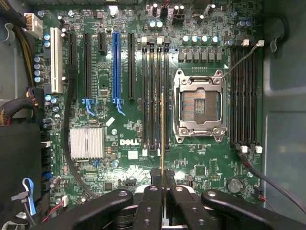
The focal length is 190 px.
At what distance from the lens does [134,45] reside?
26.2 centimetres

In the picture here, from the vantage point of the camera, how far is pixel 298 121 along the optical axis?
0.21 m

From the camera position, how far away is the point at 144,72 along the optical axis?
0.27 meters

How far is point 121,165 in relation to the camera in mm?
271

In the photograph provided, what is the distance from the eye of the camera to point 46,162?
0.26 metres

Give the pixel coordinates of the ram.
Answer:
[162,133]

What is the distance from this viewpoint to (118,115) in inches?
10.56

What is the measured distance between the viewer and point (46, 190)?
264 millimetres

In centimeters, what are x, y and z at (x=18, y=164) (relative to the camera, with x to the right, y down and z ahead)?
(-14.6, 5.1, 20.3)

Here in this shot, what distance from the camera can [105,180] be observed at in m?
0.27

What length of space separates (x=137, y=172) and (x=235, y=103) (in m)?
0.17

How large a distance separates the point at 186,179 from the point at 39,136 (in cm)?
20.8

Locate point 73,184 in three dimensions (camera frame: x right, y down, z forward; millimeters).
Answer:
(-115, 97, 271)

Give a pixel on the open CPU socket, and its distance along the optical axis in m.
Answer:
(198, 105), 0.267 m

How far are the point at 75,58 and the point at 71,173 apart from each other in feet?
0.54

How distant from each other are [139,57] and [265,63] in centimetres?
18.1

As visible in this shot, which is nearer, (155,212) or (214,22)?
(155,212)

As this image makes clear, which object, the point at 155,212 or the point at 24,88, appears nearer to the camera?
the point at 155,212
